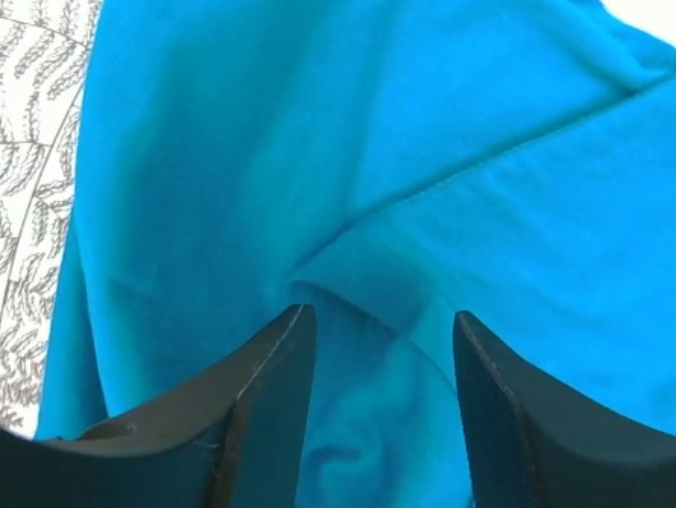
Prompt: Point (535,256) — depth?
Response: About 17.3 centimetres.

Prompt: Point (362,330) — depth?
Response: About 17.4 centimetres.

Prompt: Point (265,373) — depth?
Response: About 10.0 centimetres.

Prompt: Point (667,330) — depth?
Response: About 19.3 centimetres.

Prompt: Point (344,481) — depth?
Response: About 18.8 centimetres.

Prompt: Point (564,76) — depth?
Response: About 15.8 centimetres.

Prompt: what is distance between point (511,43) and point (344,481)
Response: My estimate is 13.8 centimetres.

